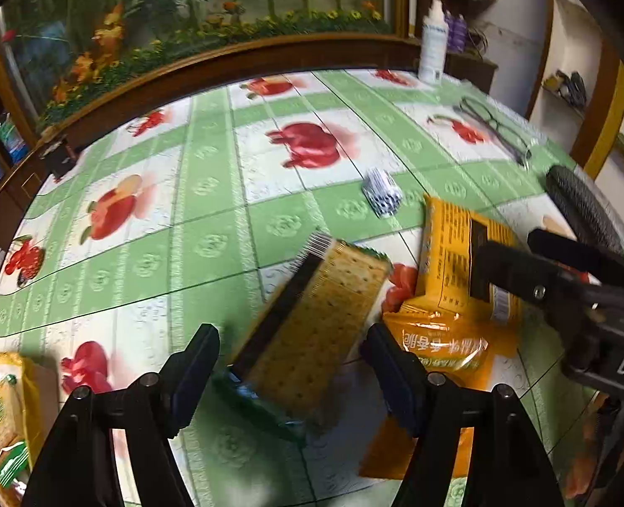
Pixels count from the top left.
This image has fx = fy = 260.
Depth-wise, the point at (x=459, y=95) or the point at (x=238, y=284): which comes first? point at (x=238, y=284)
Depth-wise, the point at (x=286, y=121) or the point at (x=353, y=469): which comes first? point at (x=353, y=469)
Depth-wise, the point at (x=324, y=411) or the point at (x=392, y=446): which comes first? point at (x=392, y=446)
